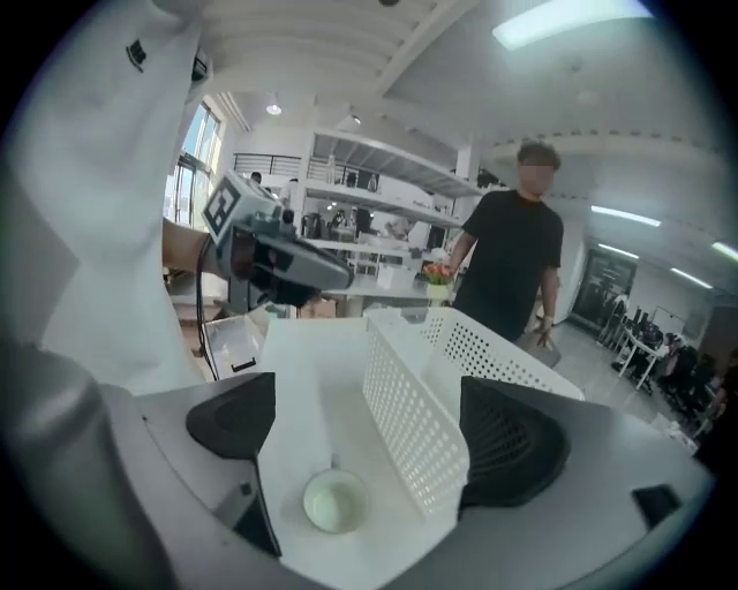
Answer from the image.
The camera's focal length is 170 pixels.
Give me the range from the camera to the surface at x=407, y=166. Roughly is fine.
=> 1498 mm.
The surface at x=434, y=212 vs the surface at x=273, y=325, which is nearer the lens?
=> The surface at x=273, y=325.
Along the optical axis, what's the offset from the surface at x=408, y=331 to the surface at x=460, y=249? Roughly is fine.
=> 556 mm.
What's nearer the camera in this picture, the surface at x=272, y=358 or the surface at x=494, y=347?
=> The surface at x=494, y=347.
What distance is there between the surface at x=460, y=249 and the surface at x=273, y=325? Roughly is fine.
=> 1065 mm.
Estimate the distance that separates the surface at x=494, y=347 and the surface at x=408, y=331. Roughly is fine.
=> 201 mm.
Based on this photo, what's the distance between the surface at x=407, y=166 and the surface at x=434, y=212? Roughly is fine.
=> 543 mm.
